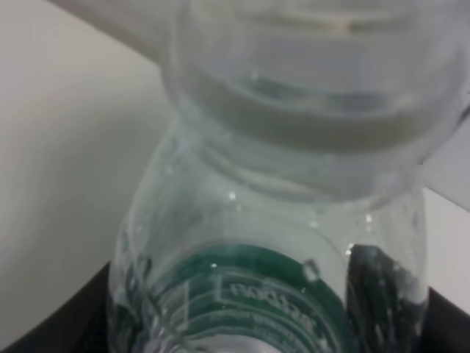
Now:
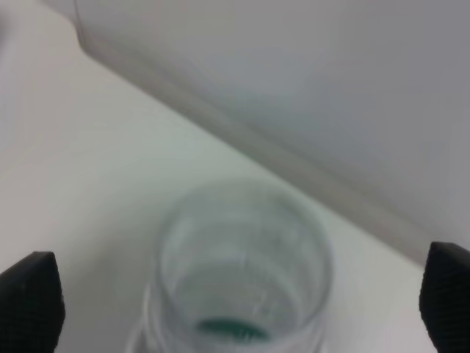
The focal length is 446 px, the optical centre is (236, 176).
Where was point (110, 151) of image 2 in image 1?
out of view
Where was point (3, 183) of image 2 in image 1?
out of view
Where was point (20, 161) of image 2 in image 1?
out of view
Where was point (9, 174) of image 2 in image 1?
out of view
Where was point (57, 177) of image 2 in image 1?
out of view
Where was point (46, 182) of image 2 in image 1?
out of view
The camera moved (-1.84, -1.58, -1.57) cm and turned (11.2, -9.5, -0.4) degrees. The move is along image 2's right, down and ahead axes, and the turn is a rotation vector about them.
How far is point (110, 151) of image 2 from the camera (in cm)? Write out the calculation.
Match in image 1: out of view, so can't triangulate
Depth ≈ 29.5 cm
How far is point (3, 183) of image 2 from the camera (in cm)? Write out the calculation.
Match in image 1: out of view, so can't triangulate
Depth ≈ 26.6 cm
